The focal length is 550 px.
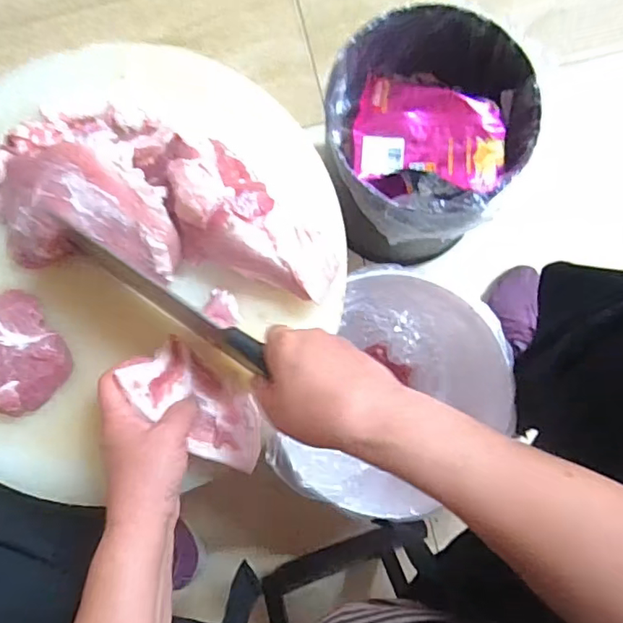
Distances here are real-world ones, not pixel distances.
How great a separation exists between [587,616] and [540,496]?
0.201 ft

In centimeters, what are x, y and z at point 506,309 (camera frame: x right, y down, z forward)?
(25.6, -0.2, 72.8)

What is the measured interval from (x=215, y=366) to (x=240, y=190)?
0.145 meters

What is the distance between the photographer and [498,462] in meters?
0.288

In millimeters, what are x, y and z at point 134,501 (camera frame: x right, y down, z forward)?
(-120, 129, 375)

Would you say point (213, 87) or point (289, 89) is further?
point (289, 89)

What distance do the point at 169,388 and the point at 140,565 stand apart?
128mm

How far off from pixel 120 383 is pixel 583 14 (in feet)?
2.909

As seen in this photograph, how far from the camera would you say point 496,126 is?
0.585m

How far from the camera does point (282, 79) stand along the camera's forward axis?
81.7 centimetres

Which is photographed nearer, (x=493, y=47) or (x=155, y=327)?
(x=155, y=327)

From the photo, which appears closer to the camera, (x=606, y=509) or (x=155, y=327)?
(x=606, y=509)

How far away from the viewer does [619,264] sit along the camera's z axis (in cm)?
93.0

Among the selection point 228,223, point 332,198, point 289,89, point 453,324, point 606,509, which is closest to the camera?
point 606,509

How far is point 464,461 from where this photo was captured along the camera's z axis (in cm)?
29.3

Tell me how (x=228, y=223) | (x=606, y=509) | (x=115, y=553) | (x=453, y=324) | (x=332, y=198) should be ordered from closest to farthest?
(x=606, y=509) → (x=115, y=553) → (x=228, y=223) → (x=332, y=198) → (x=453, y=324)

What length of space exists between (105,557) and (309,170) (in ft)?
1.123

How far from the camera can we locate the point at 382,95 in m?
0.605

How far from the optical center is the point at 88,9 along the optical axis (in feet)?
2.779

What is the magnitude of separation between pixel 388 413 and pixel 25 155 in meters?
0.382

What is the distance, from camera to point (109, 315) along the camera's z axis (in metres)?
0.490

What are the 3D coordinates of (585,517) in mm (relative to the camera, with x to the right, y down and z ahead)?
(132, 99, 267)

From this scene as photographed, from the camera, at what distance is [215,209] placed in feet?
1.399
